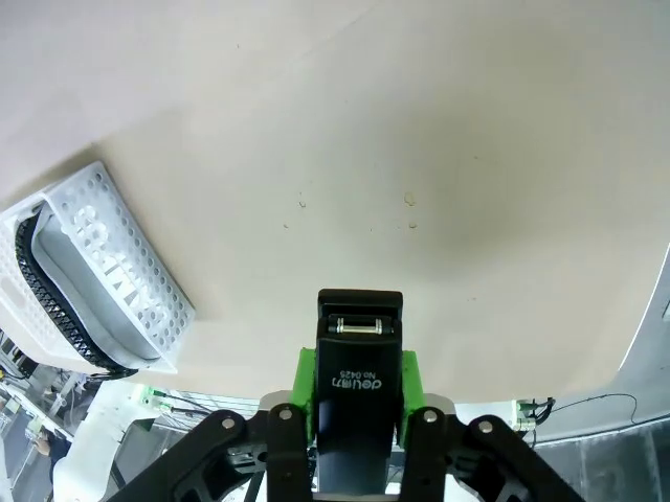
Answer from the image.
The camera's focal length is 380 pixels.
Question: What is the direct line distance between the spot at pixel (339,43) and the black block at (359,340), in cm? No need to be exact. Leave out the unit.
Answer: 17

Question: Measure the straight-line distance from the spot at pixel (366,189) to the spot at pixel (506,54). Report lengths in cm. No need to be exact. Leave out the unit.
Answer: 13

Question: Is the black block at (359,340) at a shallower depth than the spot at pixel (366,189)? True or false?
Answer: True

